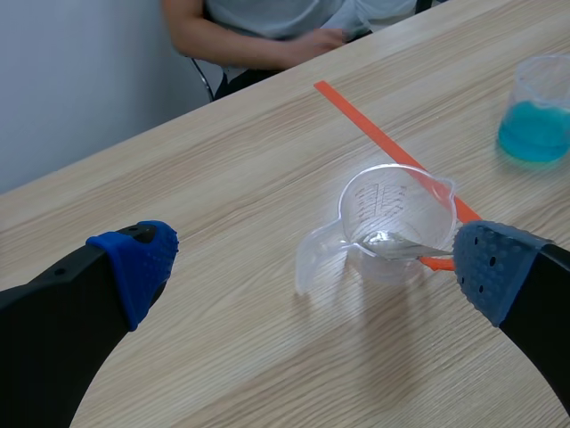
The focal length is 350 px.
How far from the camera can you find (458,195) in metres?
0.390

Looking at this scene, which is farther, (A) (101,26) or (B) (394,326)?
(A) (101,26)

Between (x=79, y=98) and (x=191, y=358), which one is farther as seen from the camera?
(x=79, y=98)

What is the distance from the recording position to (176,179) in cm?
46.1

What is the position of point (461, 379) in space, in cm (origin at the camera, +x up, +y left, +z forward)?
(-13.1, -14.5, 28.8)

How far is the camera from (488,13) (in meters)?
0.592

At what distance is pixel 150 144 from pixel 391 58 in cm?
39.6

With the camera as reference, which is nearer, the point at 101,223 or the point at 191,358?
the point at 191,358

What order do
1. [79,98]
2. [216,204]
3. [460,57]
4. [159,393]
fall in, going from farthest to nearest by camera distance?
[79,98], [460,57], [216,204], [159,393]

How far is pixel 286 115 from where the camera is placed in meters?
0.506

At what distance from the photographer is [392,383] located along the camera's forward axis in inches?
11.52

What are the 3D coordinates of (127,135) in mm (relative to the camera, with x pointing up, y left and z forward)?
(209, 391, 852)

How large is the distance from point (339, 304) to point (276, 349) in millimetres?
73

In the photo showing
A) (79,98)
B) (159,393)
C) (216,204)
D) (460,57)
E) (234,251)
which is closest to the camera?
(159,393)

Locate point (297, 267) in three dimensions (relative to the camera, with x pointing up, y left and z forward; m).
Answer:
(-0.048, -0.010, 0.362)

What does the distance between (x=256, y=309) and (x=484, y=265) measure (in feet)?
0.898

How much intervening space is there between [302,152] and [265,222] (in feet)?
0.379

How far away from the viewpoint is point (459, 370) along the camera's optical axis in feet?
0.957

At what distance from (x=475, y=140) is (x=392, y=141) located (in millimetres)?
101

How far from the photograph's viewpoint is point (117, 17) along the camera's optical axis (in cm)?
76.6

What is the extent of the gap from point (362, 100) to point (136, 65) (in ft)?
2.028

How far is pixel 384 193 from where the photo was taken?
1.082 feet

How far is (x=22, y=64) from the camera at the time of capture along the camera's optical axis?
1.953 ft
